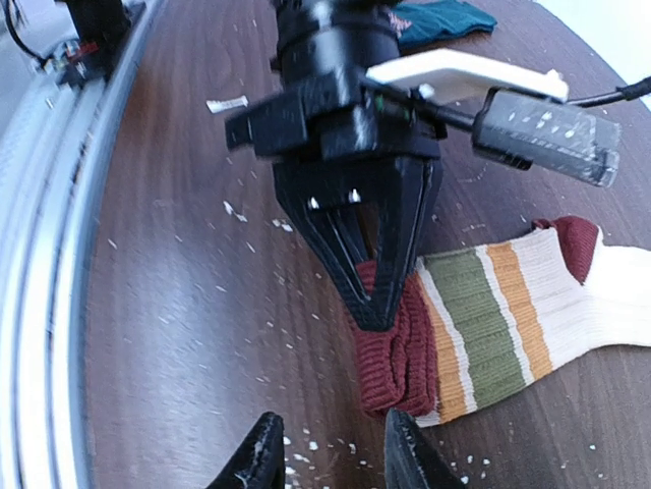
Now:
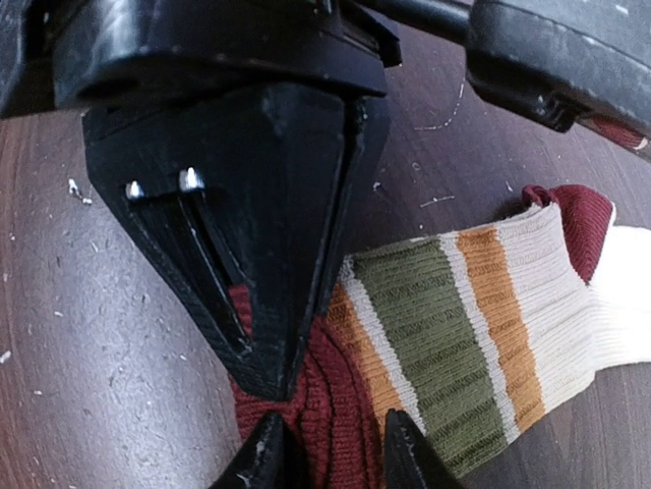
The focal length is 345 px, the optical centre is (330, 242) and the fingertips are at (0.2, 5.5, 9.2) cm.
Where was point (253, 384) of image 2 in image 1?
[368, 320]
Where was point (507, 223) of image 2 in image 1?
[518, 239]
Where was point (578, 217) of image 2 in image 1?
[571, 237]
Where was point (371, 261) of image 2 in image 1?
[434, 259]
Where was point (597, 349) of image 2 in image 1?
[593, 327]
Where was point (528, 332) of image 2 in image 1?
[536, 311]
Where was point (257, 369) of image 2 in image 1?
[374, 307]
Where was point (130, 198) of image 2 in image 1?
[310, 207]
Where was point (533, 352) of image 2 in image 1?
[541, 325]
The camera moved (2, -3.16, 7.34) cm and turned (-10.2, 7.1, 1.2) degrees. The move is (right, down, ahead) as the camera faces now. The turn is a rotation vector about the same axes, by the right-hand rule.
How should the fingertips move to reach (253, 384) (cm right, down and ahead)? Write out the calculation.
Match in image 1: (368, 320)
Lens distortion: small
With the camera's turn undone = (368, 320) rotated by (10.2, -7.1, -1.2) degrees = (326, 257)
Shift in y = 257 − 384 = -127 px
Pixels from centre = 257 − 242 = 15 px
Depth = (focal length × move down − pixels from centre × move ahead) ÷ shift = (345 × (-3.16) − 15 × 7.34) ÷ (-127) = (-1090.2 − 110.1) ÷ (-127) = -1200.3 ÷ (-127) = 9.5 cm
Right of the camera ≈ -2.3 cm
Down from the camera ≈ 4.2 cm
Offset = (right, down, depth) − fingertips = (-2.3, 4.2, 9.5) − (0.2, 5.5, 9.2) = (-2.5, -1.3, 0.3) cm
Between the fingers? maybe
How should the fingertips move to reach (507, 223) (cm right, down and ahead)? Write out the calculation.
Match in image 1: (518, 239)
Lens distortion: large, but it has little effect on this depth
With the camera's turn undone = (518, 239) rotated by (10.2, -7.1, -1.2) degrees = (468, 175)
Shift in y = 175 − 223 = -48 px
Pixels from centre = 175 − 242 = -67 px
Depth = (focal length × move down − pixels from centre × move ahead) ÷ shift = (345 × (-3.16) − (-67) × 7.34) ÷ (-48) = (-1090.2 − (-491.78)) ÷ (-48) = -598.42 ÷ (-48) = 12.5 cm
Right of the camera ≈ 7.0 cm
Down from the camera ≈ -0.7 cm
Offset = (right, down, depth) − fingertips = (7.0, -0.7, 12.5) − (0.2, 5.5, 9.2) = (6.8, -6.2, 3.3) cm
Between the fingers? no
